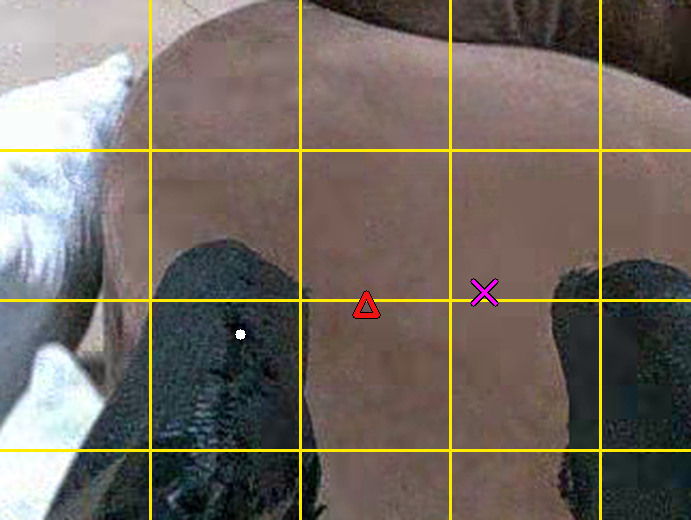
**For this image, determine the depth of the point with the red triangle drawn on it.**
41.2 centimeters

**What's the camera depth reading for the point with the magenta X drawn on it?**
41.8 centimeters

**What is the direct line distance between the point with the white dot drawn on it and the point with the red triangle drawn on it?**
33.6 centimeters

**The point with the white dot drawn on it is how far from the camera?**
7.7 centimeters

